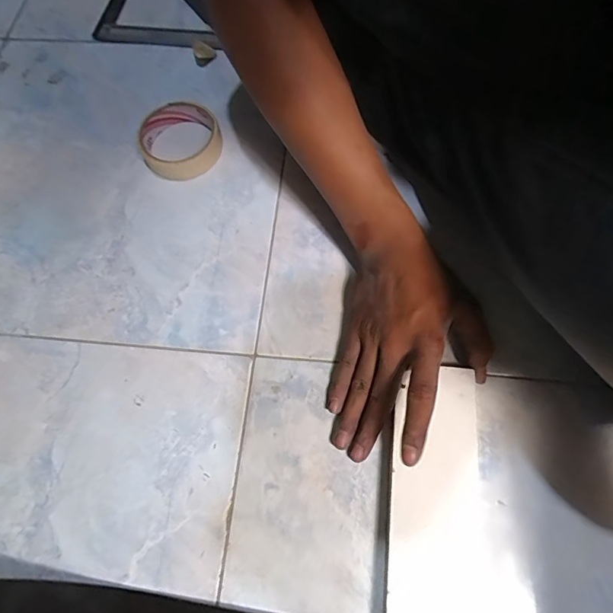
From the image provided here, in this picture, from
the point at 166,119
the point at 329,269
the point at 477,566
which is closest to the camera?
the point at 477,566

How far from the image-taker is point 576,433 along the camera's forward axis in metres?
0.359

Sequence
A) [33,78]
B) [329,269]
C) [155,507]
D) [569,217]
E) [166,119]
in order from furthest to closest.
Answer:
1. [33,78]
2. [166,119]
3. [329,269]
4. [155,507]
5. [569,217]

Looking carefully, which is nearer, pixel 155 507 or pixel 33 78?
pixel 155 507

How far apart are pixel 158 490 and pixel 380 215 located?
0.294m

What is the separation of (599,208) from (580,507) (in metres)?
0.249

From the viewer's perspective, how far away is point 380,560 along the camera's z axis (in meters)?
0.335

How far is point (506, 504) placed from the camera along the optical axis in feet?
1.123

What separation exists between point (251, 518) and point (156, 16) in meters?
0.627

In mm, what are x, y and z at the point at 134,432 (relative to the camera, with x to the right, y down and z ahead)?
(-149, 108, 378)

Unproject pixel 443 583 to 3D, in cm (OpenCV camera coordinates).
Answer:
(10.0, 20.2, 31.9)

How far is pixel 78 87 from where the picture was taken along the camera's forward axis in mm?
538

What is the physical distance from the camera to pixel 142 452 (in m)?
0.371

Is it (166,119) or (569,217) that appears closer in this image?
(569,217)

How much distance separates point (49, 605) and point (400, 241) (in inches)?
15.40

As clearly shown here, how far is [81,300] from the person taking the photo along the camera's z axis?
424mm

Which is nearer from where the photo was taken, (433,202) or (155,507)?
(155,507)

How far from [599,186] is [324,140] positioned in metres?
0.201

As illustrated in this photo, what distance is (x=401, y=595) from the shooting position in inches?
12.27

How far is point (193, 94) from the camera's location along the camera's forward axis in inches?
19.44

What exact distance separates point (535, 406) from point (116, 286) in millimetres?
403

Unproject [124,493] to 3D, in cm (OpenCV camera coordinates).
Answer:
(-15.0, 15.5, 36.3)

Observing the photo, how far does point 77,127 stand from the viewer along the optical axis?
1.658 ft
